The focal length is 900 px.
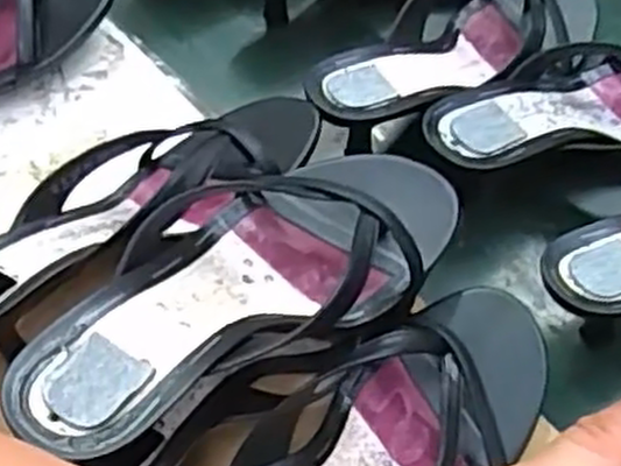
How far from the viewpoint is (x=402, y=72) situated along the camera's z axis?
0.568 m

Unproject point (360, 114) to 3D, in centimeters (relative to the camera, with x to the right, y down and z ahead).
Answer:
(2.7, -6.5, 51.4)

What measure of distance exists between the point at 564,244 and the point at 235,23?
0.294 m

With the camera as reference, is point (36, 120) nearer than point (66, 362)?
No

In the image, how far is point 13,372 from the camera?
0.320 meters

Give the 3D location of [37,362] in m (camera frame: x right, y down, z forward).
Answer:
(-0.101, 0.048, 0.328)

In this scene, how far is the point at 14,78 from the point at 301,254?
240 millimetres

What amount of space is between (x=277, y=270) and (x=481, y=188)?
0.598ft

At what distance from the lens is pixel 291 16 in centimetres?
64.9

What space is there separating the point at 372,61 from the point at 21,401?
317 mm

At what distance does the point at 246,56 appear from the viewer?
2.035ft

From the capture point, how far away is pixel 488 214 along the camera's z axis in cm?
55.8

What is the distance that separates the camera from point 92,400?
1.072 feet

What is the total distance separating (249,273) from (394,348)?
3.04 inches

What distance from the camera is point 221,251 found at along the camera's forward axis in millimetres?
422

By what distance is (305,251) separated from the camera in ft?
1.423

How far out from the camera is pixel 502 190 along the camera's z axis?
0.562 metres

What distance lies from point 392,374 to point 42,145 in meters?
0.267

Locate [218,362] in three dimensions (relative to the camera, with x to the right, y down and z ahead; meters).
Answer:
(-0.037, 0.052, 0.354)
